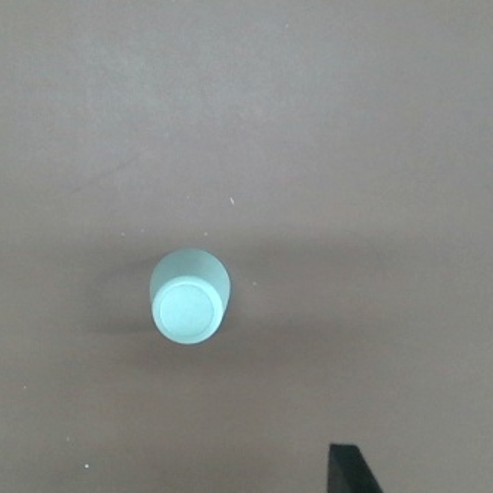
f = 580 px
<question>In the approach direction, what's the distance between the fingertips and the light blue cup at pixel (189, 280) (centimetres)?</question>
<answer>29.7 cm in the pointing direction.</answer>
